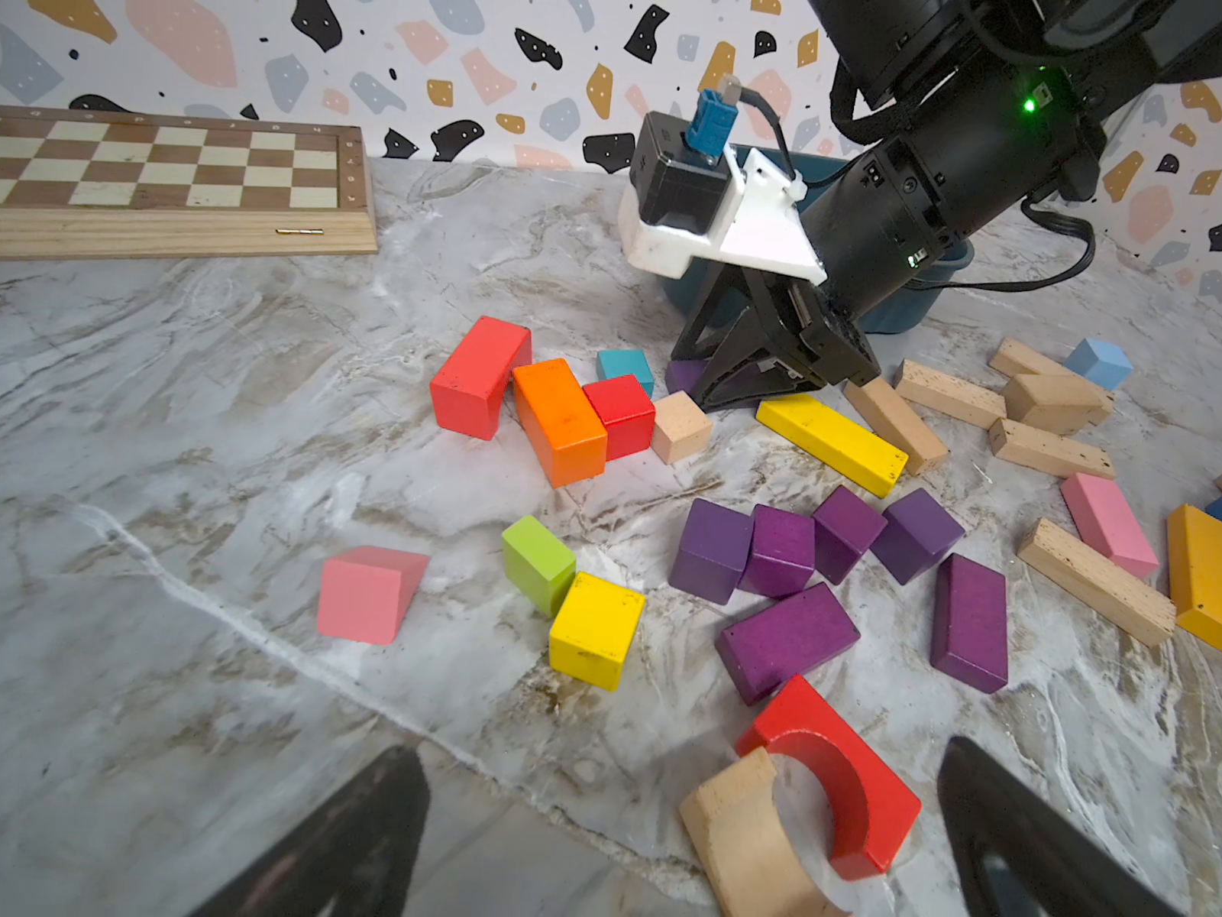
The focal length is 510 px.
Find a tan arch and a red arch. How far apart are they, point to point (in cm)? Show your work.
Tan arch: pixel (740, 835), depth ≈ 17.3 cm
Red arch: pixel (838, 761), depth ≈ 18.5 cm
Difference across the image ≈ 4.1 cm
Depth difference = 18.5 - 17.3 = 1.2 cm
Total distance = sqrt(difference across the image^2 + depth difference^2) = sqrt(4.1^2 + 1.2^2) = 4.3 cm
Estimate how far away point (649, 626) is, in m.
0.229
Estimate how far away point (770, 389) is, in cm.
30.0
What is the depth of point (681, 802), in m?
0.189
